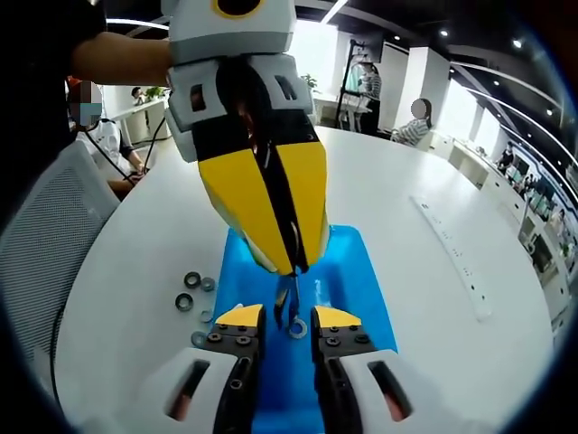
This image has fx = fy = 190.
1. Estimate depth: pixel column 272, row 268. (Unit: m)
0.063 metres
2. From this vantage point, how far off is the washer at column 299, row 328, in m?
0.149 metres
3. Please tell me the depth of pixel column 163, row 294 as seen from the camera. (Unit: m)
0.154 metres
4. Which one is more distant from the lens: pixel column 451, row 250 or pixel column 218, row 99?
pixel column 451, row 250
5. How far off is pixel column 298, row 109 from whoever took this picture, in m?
0.080 metres
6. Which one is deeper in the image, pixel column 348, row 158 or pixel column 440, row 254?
pixel column 348, row 158
